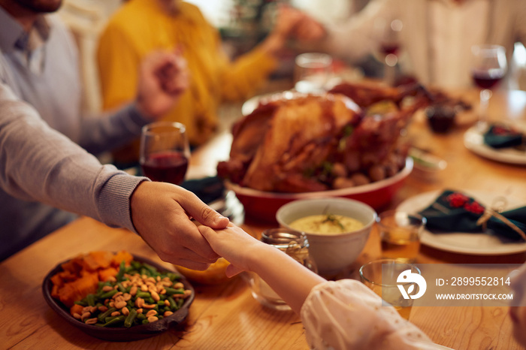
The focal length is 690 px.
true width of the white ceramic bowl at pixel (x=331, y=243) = 0.14m.
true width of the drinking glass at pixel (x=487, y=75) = 0.08m.
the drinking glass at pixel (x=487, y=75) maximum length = 0.21m.
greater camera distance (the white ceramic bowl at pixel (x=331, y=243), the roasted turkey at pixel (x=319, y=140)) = The roasted turkey.
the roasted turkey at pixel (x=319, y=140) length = 0.41m.
